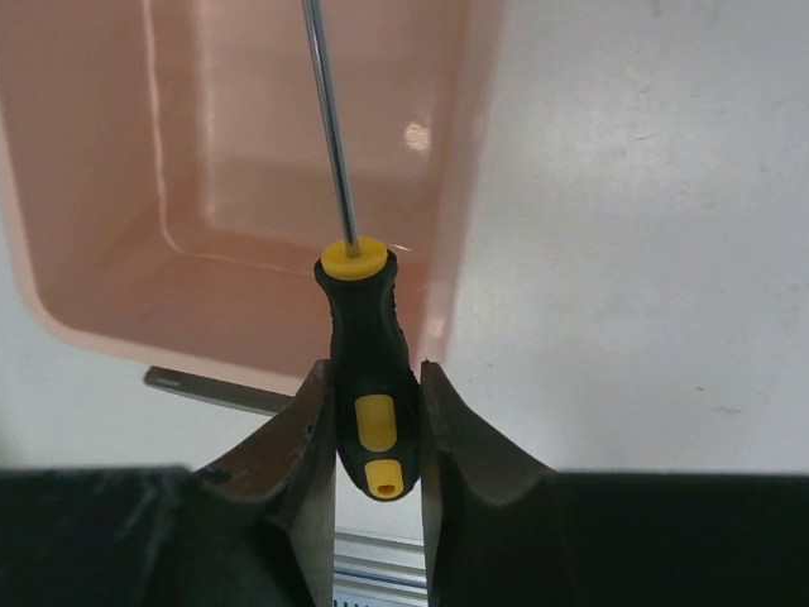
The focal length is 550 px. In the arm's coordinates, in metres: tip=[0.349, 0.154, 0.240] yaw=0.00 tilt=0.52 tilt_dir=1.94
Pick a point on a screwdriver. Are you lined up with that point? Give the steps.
Screwdriver: pixel (369, 367)
Spot straight below the gripper: (382, 373)
Offset right in the image: about 0.000 m
Offset up in the image: about 0.010 m
Image right, in the arm's axes = (cos(yaw), sin(yaw)) = (cos(0.00), sin(0.00)) = (1.000, 0.000)
Image up, in the arm's axes = (-sin(yaw), cos(yaw)) = (0.000, 1.000)
Move = offset right * image right + offset up * image up = 0.000 * (1.000, 0.000) + 0.010 * (0.000, 1.000) = (0.000, 0.010) m
Goal = tip + move = (0.349, 0.154) + (0.000, 0.010) = (0.349, 0.164) m
Distance to move = sqrt(0.000^2 + 0.010^2) = 0.010 m
Lined up (within 0.02 m)? 0.010 < 0.02, so yes
